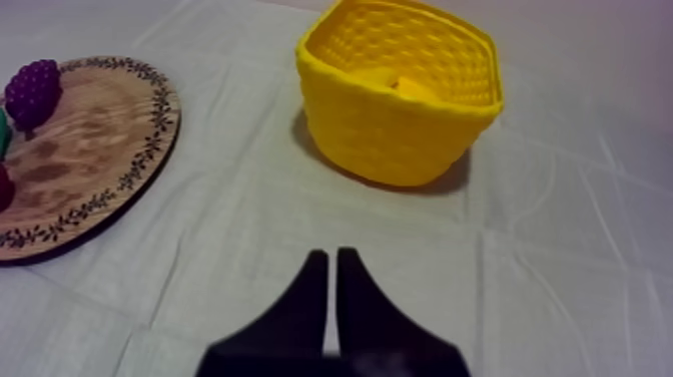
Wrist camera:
How far away does the basket sit from the point where this was shot (mm)? Leave out the unit. Answer: 300
If I'm looking through this camera, how far away is point (237, 228) (mm)? Leave out the unit. Answer: 307
Point (422, 264) to point (39, 362), how far (mm)? Leave out the unit. Answer: 314
